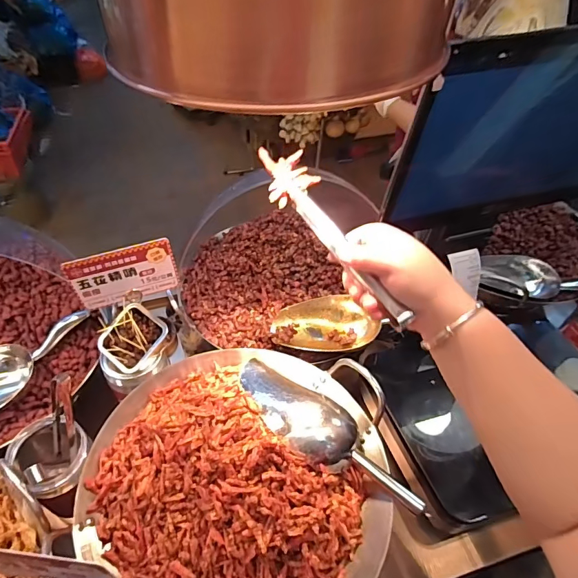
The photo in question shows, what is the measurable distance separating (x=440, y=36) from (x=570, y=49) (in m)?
0.653

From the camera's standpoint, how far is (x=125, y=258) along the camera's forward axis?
0.538m

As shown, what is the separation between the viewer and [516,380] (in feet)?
1.118

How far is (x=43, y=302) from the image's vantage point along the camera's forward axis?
59.8 centimetres

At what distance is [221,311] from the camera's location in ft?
2.223

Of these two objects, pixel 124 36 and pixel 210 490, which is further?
pixel 210 490

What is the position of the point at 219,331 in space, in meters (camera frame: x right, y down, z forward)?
(-0.119, 0.074, 0.654)

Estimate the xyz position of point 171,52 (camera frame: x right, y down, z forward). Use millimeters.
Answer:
(-84, -163, 288)

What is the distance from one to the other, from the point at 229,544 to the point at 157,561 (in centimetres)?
8.5

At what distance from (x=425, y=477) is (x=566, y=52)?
78.4cm

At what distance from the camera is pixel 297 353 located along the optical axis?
0.644 metres

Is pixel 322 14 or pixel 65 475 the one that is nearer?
pixel 322 14

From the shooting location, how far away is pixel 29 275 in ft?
1.976

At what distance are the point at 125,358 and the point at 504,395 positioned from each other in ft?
1.529

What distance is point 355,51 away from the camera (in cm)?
30.5

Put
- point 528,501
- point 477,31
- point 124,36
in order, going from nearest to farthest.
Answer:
point 124,36
point 528,501
point 477,31

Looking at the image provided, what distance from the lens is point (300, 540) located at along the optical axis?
40.4 cm

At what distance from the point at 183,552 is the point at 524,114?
1011 mm

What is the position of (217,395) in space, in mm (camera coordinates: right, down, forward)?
(-94, 139, 495)

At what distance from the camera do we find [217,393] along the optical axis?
1.634 ft

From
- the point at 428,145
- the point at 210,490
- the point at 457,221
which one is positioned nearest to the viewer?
the point at 210,490

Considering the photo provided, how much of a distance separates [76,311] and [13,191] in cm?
183.1

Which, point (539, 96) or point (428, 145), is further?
point (428, 145)
